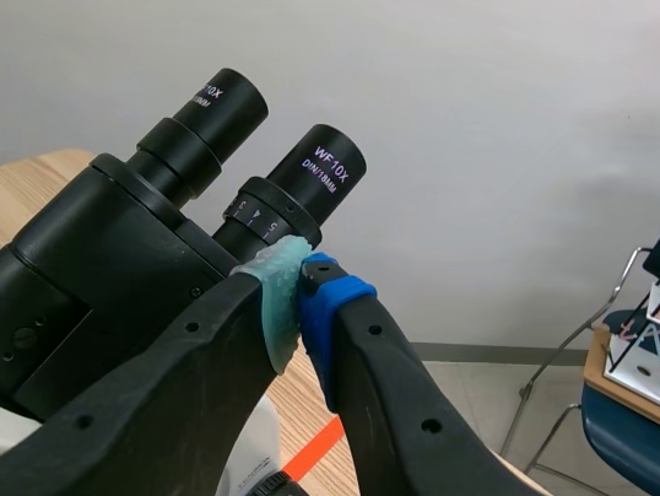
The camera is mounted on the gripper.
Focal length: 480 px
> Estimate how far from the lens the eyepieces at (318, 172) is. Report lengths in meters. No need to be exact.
0.19 meters
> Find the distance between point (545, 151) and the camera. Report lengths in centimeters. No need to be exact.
108 centimeters
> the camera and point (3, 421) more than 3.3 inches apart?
yes
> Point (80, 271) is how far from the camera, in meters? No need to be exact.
0.15 meters
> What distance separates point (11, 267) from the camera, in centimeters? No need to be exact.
14 centimeters
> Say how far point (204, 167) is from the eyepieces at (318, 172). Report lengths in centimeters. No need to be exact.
5 centimeters
